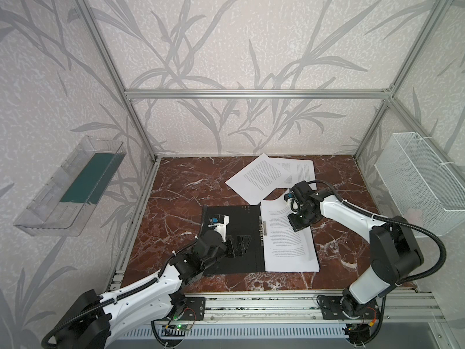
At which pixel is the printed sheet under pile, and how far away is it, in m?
(257, 181), 1.124 m
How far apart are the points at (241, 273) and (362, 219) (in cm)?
51.3
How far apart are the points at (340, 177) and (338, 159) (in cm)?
13.6
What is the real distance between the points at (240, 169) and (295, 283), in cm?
60.8
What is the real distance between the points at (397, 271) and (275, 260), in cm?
46.2
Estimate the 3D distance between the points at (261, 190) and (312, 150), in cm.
42.5
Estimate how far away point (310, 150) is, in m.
1.266
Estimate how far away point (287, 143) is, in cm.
121.8
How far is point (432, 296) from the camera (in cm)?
78.9
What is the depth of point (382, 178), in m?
0.889
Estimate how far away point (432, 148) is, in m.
0.747
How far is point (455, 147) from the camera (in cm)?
70.3
